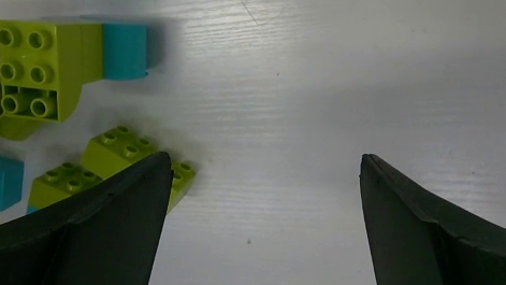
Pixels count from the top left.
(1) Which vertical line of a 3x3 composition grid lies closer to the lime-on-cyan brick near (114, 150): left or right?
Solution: left
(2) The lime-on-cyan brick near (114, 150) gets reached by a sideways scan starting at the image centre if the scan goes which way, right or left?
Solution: left
